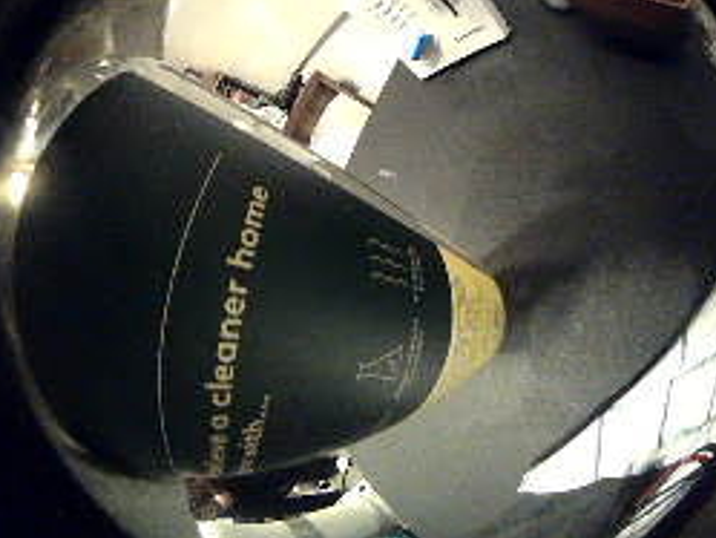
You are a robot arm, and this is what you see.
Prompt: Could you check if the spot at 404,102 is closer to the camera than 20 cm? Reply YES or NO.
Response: NO

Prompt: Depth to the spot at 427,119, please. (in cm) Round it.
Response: 24 cm

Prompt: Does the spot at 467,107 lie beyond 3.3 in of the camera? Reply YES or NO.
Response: YES

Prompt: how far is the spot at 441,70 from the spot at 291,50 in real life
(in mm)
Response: 1010 mm

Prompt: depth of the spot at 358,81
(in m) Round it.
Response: 0.83 m

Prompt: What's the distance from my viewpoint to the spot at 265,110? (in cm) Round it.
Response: 78 cm

